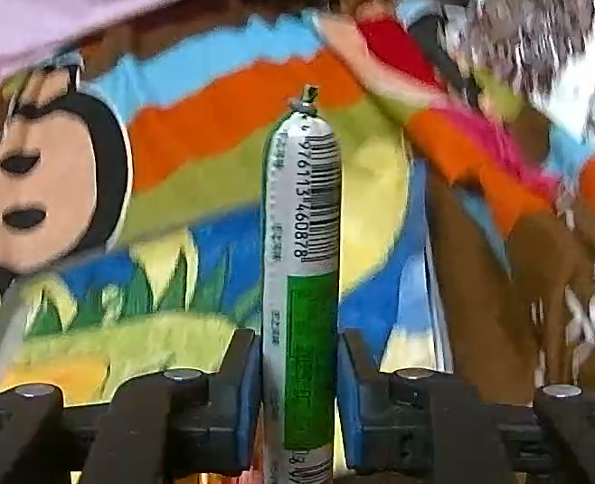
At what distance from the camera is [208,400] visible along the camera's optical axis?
4.00 inches

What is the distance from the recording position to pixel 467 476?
0.235 ft

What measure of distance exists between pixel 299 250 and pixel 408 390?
0.105ft

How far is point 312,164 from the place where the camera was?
0.381 feet

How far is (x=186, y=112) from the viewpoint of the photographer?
0.603 metres

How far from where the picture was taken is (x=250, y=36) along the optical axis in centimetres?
64.3

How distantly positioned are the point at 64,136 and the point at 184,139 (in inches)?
5.89

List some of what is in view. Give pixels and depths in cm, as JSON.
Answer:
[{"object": "green sausage stick", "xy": [302, 275], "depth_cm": 11.9}]

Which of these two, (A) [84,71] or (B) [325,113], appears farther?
(A) [84,71]

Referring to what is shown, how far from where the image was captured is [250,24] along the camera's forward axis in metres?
0.656

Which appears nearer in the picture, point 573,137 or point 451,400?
point 451,400

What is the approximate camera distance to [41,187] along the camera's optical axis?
2.043ft

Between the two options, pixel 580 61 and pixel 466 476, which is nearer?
pixel 466 476

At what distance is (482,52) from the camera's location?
53.5 centimetres

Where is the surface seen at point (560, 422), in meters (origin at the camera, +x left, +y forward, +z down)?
(-0.035, 0.084, 0.024)

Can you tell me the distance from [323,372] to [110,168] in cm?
52.4

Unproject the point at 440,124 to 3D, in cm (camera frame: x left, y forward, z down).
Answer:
(-9.7, 44.7, -7.9)

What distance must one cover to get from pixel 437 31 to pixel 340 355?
0.500m
